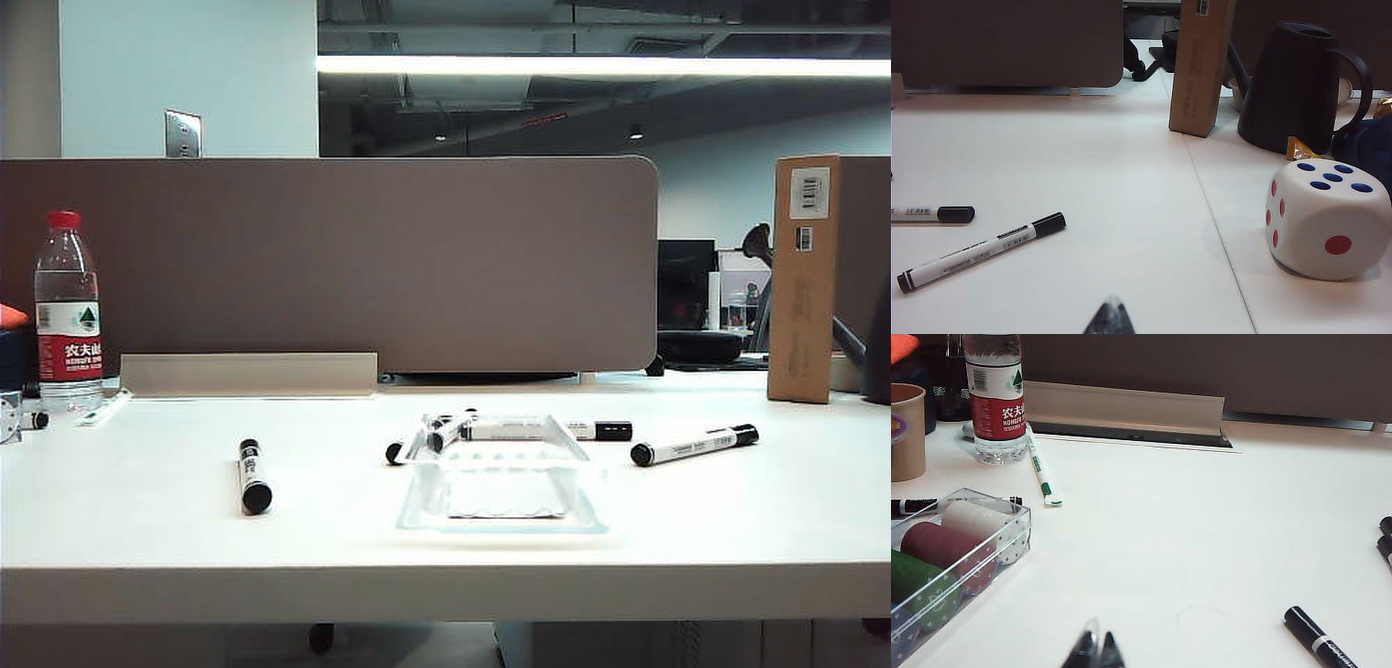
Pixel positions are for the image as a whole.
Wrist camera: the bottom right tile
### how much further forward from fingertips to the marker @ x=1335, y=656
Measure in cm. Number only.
13.1

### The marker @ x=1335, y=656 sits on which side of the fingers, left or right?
right

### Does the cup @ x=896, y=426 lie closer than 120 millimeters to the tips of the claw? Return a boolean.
False

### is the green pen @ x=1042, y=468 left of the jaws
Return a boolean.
True

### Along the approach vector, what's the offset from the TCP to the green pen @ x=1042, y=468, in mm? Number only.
402

